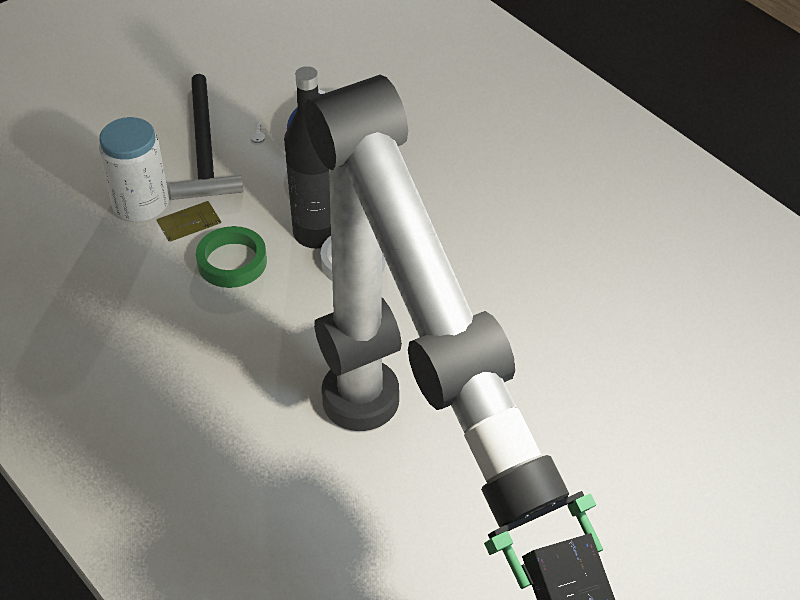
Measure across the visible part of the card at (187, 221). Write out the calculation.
True size ≈ 8.4 cm
Edges: (162, 230), (214, 212)
Size in pixels = √((214 − 162)² + (230 − 212)²) = 55 px
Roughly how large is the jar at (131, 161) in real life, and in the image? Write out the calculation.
True size ≈ 15.7 cm
Edges: (123, 118), (144, 220)
Size in pixels = √((144 − 123)² + (220 − 118)²) = 104 px
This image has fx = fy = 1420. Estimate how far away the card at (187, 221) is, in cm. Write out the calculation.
Depth = focal length × true size ÷ size in pixels = 1420 × 8.4 ÷ 55 = 216.9 cm
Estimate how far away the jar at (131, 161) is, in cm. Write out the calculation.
Depth = focal length × true size ÷ size in pixels = 1420 × 15.7 ÷ 104 = 214.4 cm
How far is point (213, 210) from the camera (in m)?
2.17
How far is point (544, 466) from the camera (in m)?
1.44
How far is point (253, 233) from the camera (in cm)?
210.6
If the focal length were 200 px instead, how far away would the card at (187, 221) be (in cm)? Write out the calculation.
Depth = focal length × true size ÷ size in pixels = 200 × 8.4 ÷ 55 = 30.5 cm
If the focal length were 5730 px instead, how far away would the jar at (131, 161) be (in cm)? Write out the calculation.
Depth = focal length × true size ÷ size in pixels = 5730 × 15.7 ÷ 104 = 865.0 cm
